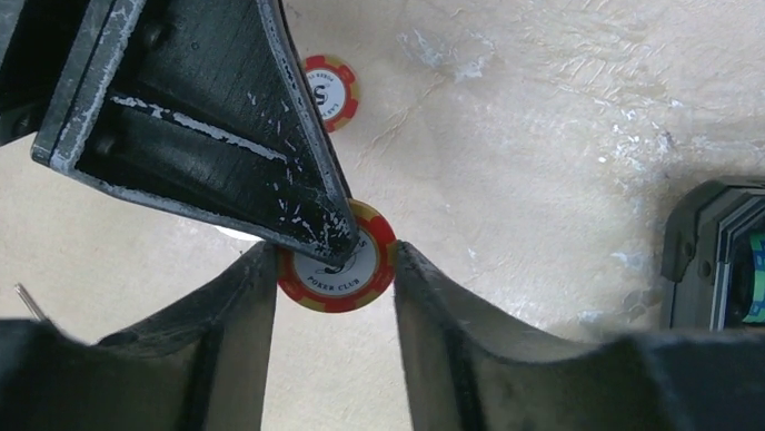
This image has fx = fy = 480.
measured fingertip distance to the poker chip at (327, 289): 1.1 centimeters
